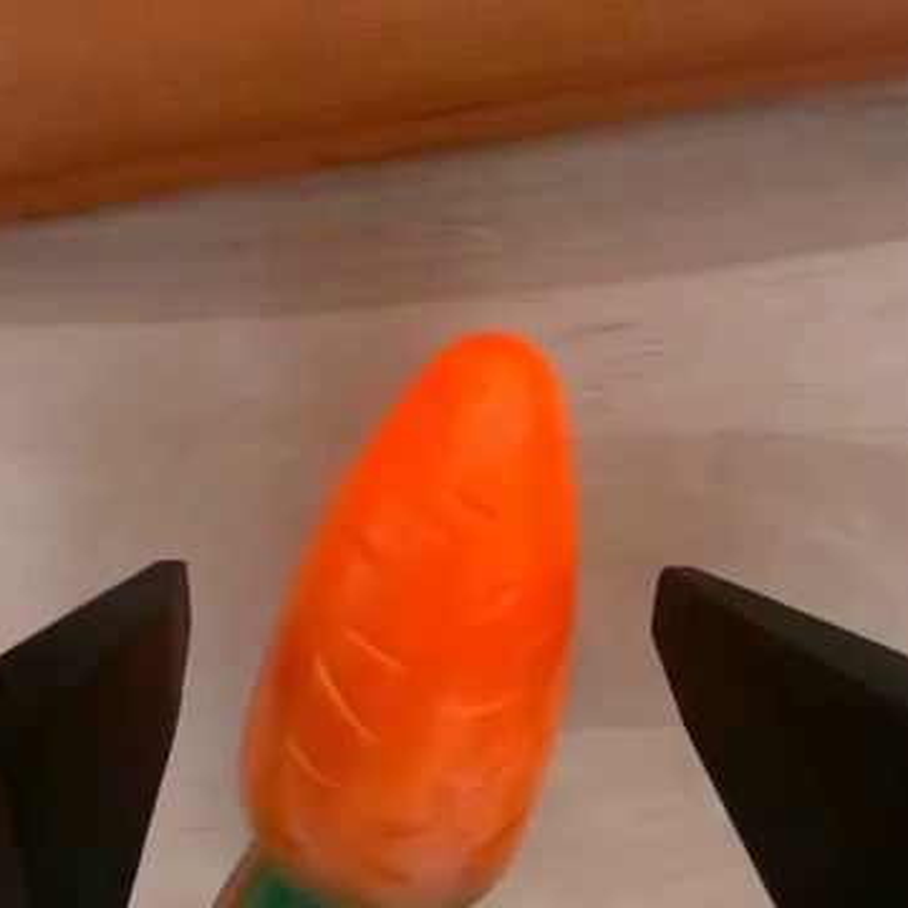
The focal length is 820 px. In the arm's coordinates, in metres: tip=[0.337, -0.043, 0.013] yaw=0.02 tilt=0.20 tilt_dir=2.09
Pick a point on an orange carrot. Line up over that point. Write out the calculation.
Orange carrot: pixel (414, 619)
Going straight down, the gripper lands at: (418, 601)
Gap right in the picture ≈ 0.000 m
Gap up in the picture ≈ 0.002 m
Picture right, in the arm's axes = (cos(yaw), sin(yaw)) = (cos(0.02), sin(0.02)) = (1.000, 0.020)
Picture up, in the arm's axes = (-sin(yaw), cos(yaw)) = (-0.020, 1.000)
Move = gap right · picture right + gap up · picture up = 0.000 · (1.000, 0.020) + 0.002 · (-0.020, 1.000) = (0.000, 0.002) m
New position = tip + move = (0.337, -0.043) + (0.000, 0.002) = (0.337, -0.041) m
Distance to move = √(0.000² + 0.002²) = 0.002 m
Lined up already (within 0.02 m)? 0.002 < 0.02, so yes
